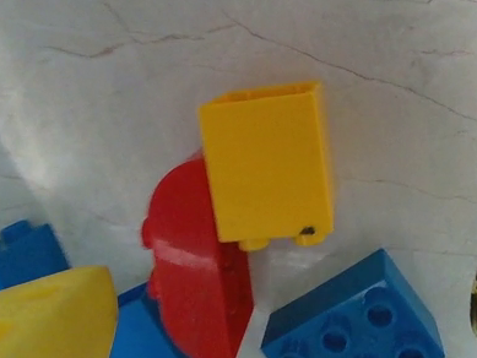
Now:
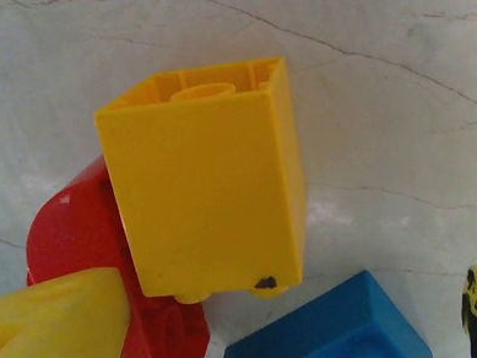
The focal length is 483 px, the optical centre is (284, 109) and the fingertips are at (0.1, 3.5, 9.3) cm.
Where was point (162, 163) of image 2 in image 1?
[240, 142]
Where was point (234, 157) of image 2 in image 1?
[289, 139]
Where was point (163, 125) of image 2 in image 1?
[242, 116]
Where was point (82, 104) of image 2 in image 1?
[174, 114]
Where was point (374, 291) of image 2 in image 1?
[388, 262]
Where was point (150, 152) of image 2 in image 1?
[233, 134]
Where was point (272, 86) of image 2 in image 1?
[314, 93]
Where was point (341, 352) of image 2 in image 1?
[362, 301]
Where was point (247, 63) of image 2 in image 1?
[294, 84]
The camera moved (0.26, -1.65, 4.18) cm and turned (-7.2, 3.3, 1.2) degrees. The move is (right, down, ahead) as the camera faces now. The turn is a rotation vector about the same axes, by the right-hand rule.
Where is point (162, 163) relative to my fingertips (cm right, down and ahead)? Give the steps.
Match in image 1: (240, 142)
Lens distortion: small
Corrected for the turn = (240, 142) rotated by (7.2, -3.3, -1.2) degrees = (212, 82)
Parallax in y = 82 - 163 = -81 px
Pixels from centre = 82 - 109 = -27 px
Depth = (focal length * move down - pixels from centre * move ahead) / parallax = (483 * (-1.65) - (-27) * 4.18) / (-81) = (-796.95 - (-112.86)) / (-81) = -684.09 / (-81) = 8.4 cm
Right of the camera = (x - centre x) * depth / focal length = (162 - 284) * 8.4 / 483 = -2.1 cm
Down from the camera = (y - centre y) * depth / focal length = (163 - 109) * 8.4 / 483 = 0.9 cm
Offset = (right, down, depth) - fingertips = (-2.1, 0.9, 8.4) - (0.1, 3.5, 9.3) = (-2.2, -2.6, -0.9) cm
Between the fingers? no
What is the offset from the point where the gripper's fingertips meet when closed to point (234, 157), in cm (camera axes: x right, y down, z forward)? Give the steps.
Match in image 1: (289, 139)
Lens distortion: small
Corrected for the turn = (289, 139) rotated by (7.2, -3.3, -1.2) degrees = (261, 78)
Parallax in y = 78 - 157 = -79 px
Pixels from centre = 78 - 109 = -31 px
Depth = (focal length * move down - pixels from centre * move ahead) / parallax = (483 * (-1.65) - (-31) * 4.18) / (-79) = (-796.95 - (-129.58)) / (-79) = -667.37 / (-79) = 8.4 cm
Right of the camera = (x - centre x) * depth / focal length = (234 - 284) * 8.4 / 483 = -0.9 cm
Down from the camera = (y - centre y) * depth / focal length = (157 - 109) * 8.4 / 483 = 0.8 cm
Offset = (right, down, depth) - fingertips = (-0.9, 0.8, 8.4) - (0.1, 3.5, 9.3) = (-1.0, -2.7, -0.9) cm
Between the fingers? no
